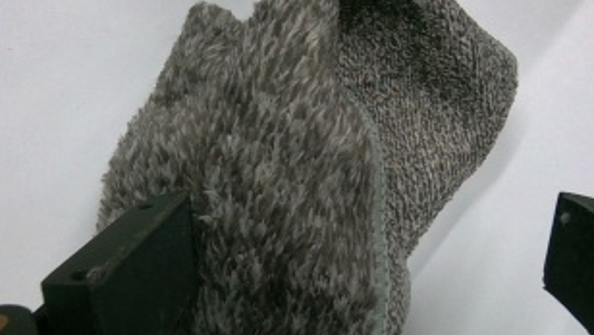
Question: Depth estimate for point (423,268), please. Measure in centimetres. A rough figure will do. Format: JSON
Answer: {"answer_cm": 15}

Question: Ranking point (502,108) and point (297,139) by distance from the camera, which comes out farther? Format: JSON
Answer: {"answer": "point (502,108)"}

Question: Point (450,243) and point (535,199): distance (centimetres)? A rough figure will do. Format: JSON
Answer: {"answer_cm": 4}

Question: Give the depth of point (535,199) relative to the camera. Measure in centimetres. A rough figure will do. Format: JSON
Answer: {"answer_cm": 16}

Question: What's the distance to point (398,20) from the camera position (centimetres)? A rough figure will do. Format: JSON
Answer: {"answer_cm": 16}

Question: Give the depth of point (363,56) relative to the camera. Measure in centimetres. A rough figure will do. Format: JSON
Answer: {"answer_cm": 18}

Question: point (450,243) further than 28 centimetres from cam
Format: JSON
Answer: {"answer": false}

